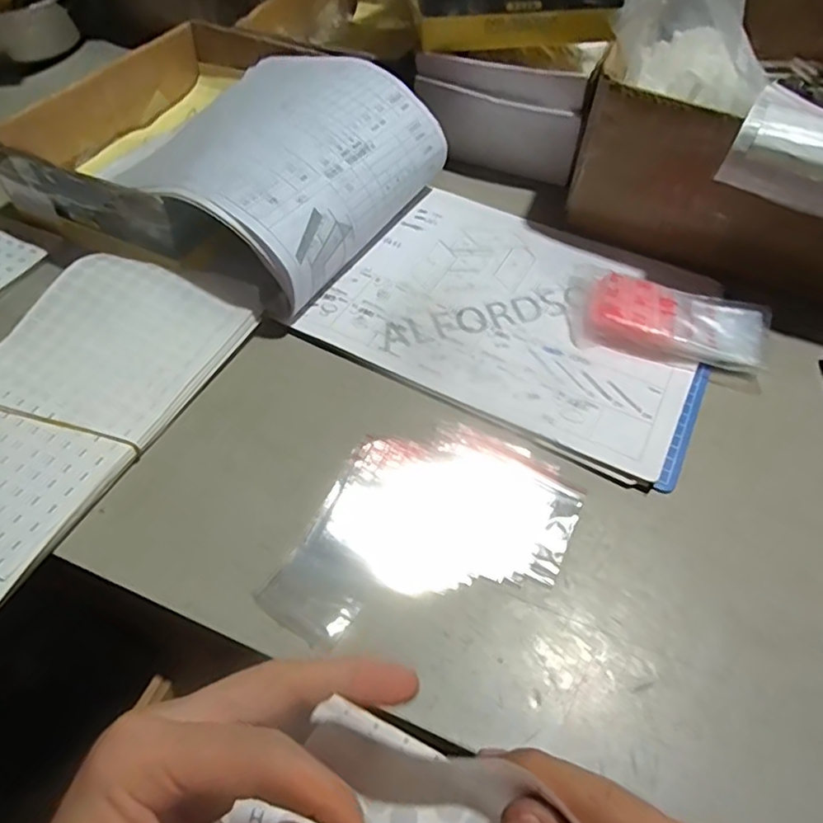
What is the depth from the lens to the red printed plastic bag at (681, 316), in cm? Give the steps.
Opposite edges: (568, 297), (765, 346)
Physical span across the line of sight ≈ 14.7 cm
Apparent span = √((765 - 568)² + (346 - 297)²) = 203 px
Focal length ≈ 610 px
Distance from the camera = focal length · physical span / apparent span = 610 · 14.7 / 203 = 44.2 cm
